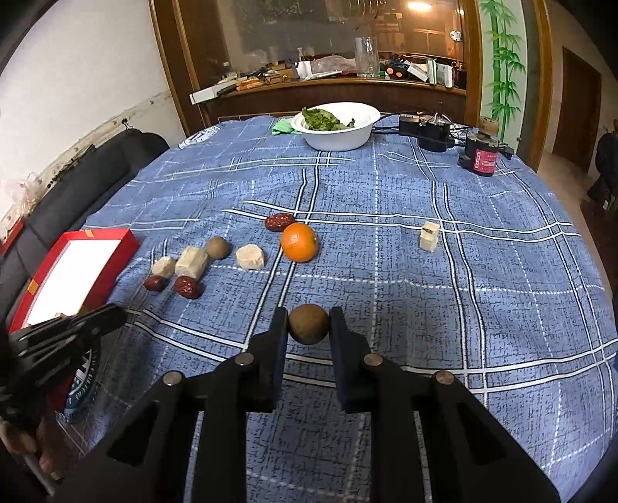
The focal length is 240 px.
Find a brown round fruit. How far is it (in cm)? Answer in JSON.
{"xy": [308, 324], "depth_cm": 10.3}
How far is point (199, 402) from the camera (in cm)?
6.2
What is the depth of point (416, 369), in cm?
12.0
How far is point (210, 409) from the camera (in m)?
0.05
